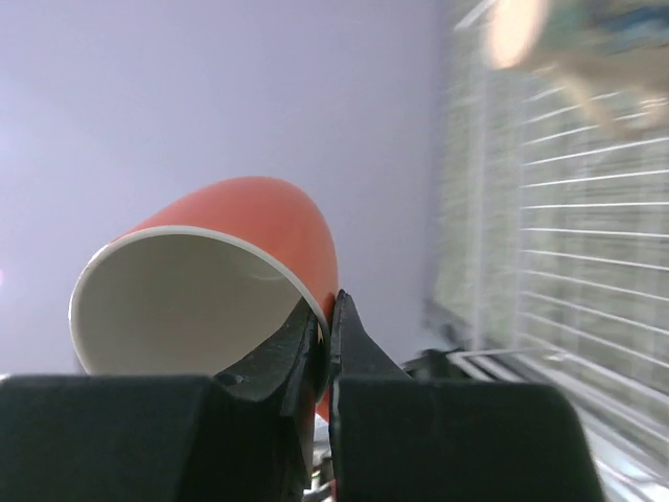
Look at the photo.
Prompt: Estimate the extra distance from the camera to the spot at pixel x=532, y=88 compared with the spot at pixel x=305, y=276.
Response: 44.6 cm.

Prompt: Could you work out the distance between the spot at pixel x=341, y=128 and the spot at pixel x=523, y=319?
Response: 48.5 cm.

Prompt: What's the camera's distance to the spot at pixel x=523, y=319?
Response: 58.7 cm.

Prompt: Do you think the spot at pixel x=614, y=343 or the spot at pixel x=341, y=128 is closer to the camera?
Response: The spot at pixel x=614, y=343.

